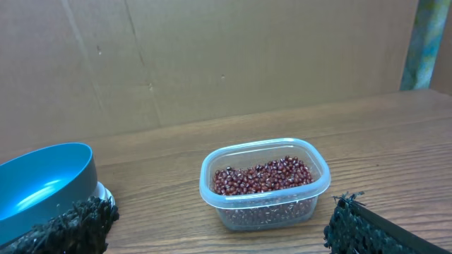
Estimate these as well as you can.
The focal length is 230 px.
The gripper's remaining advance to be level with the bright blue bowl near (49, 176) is 0.23 m.
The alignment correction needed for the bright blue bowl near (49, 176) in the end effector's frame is 0.29 m left and 0.16 m down.
